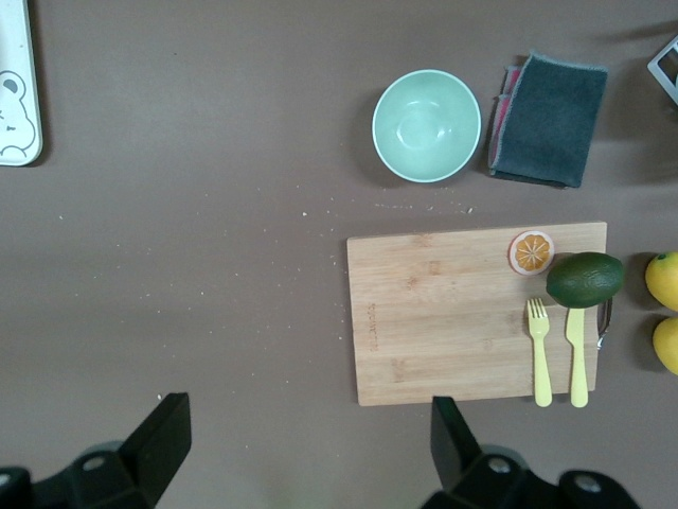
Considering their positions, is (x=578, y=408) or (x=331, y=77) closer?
(x=331, y=77)

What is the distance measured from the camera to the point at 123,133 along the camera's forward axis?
51.3 centimetres

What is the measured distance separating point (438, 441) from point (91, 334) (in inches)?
22.97

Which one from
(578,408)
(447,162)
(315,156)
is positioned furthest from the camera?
(578,408)

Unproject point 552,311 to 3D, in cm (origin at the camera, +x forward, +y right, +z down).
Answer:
(53.6, 27.7, 7.2)

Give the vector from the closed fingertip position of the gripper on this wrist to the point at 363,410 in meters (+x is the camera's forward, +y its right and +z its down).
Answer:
(0.425, 0.043, 0.163)

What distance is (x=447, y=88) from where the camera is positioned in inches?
18.04

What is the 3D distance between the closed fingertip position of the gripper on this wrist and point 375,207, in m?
0.39

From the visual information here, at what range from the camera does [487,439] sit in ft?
1.95

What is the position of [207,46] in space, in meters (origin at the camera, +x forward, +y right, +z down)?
(0.490, -0.162, -0.253)

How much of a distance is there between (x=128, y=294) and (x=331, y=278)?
0.28m

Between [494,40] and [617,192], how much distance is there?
245 millimetres

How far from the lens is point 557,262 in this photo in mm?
506

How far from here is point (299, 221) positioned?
0.53 meters

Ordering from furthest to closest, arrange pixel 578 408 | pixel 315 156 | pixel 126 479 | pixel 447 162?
pixel 578 408 → pixel 315 156 → pixel 447 162 → pixel 126 479

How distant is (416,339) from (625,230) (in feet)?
1.00

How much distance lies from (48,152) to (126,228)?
134 millimetres

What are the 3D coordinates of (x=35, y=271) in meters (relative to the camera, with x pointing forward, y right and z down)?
(0.555, -0.418, 0.022)

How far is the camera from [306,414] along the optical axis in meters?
0.59

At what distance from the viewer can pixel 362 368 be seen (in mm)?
560

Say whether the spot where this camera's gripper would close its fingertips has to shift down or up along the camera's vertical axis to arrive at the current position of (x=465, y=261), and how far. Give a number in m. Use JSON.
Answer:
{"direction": "up", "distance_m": 0.053}

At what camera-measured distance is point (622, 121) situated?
0.50 m

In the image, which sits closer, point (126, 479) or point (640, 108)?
point (126, 479)

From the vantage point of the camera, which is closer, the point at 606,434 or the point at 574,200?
the point at 574,200

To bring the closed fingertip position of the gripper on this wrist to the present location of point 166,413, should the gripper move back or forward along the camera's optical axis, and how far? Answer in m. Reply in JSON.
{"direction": "back", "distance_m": 0.032}

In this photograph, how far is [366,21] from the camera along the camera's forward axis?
481 millimetres

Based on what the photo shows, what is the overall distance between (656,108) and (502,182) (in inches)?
7.90
